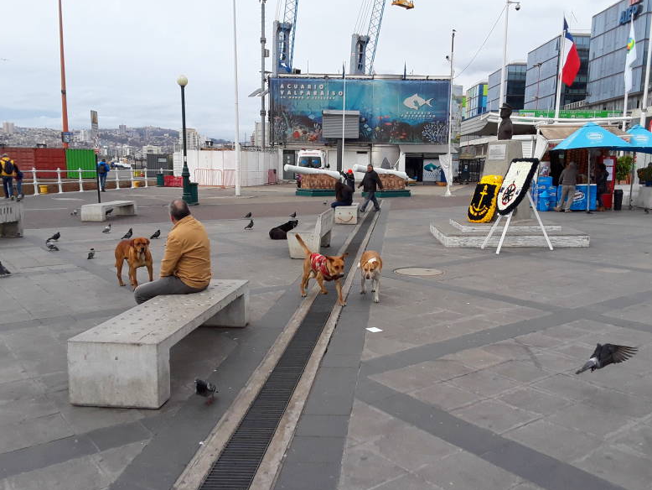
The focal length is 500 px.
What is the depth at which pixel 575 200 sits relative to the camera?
2002 cm

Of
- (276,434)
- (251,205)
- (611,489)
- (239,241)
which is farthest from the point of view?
(251,205)

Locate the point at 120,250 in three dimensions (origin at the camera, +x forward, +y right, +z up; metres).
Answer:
(7.82, -3.19, -0.08)

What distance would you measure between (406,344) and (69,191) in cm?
2954

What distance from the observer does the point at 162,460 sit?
3390 mm

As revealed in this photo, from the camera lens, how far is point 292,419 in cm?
394

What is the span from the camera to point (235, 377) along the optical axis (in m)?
4.79

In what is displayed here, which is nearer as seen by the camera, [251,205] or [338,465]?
[338,465]

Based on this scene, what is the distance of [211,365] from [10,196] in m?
20.9

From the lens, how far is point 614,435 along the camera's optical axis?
3.64 m

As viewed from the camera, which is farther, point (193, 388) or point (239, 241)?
point (239, 241)

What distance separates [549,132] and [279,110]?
34.8 m

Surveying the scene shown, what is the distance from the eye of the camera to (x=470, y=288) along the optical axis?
7.92 m

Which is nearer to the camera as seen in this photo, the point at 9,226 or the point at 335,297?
the point at 335,297

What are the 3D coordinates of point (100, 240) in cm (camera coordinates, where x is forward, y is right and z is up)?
(1258, -561, 12)

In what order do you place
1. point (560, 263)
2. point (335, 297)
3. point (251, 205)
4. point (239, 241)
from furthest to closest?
point (251, 205)
point (239, 241)
point (560, 263)
point (335, 297)

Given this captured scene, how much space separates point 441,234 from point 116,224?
9972mm

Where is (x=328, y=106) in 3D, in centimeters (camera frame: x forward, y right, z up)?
(5108, 22, 1410)

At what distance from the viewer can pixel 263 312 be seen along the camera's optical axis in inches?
268

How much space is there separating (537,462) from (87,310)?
567 centimetres

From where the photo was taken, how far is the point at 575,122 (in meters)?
21.7

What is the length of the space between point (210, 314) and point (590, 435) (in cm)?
347

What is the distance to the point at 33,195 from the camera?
26.1 metres
